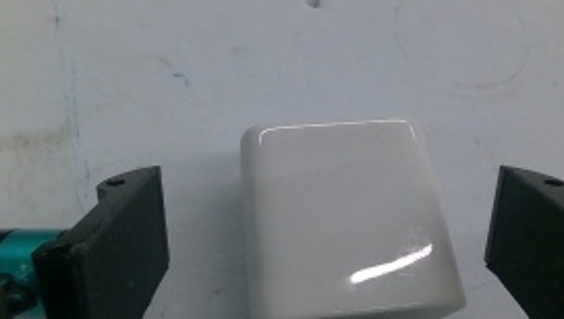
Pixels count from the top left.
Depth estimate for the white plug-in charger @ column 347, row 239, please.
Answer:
3.8 in
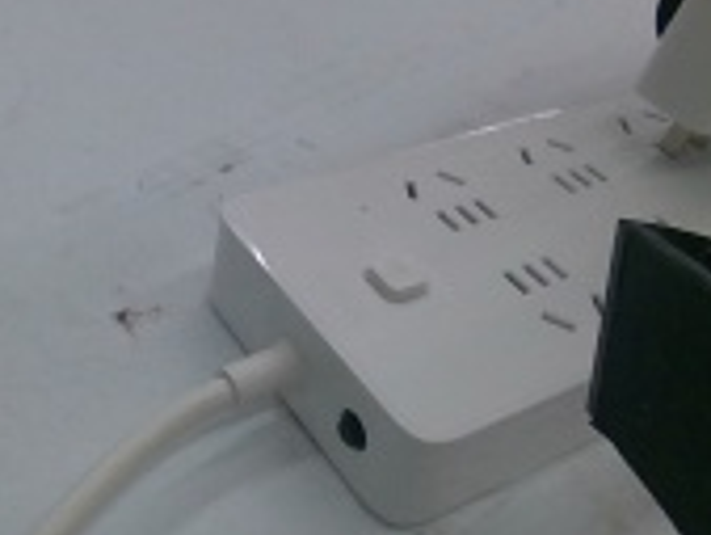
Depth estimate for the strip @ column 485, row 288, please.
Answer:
8.8 in
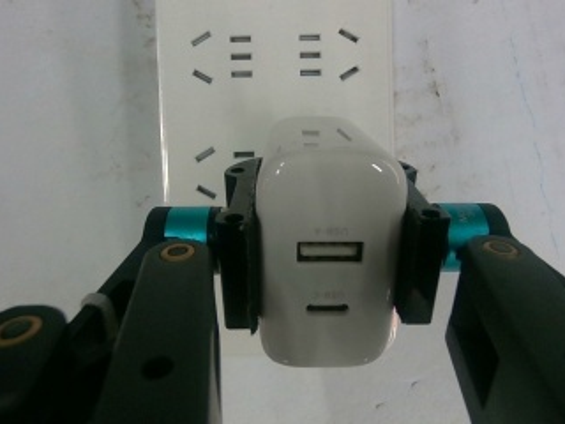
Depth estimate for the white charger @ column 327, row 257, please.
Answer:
3.3 in
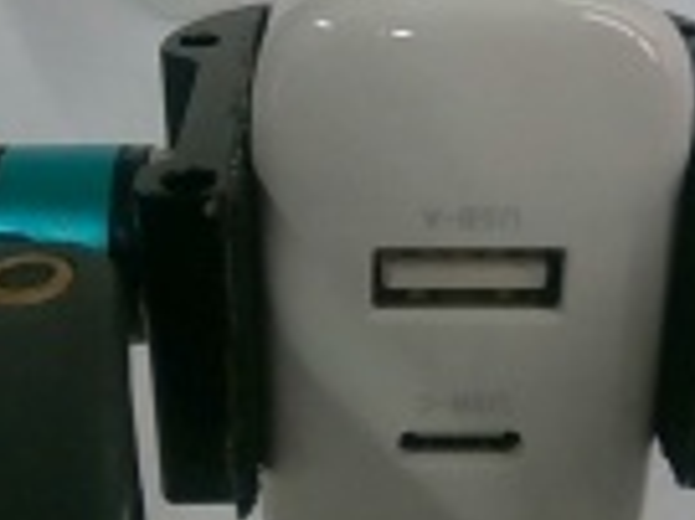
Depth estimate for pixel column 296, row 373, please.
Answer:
3.6 in
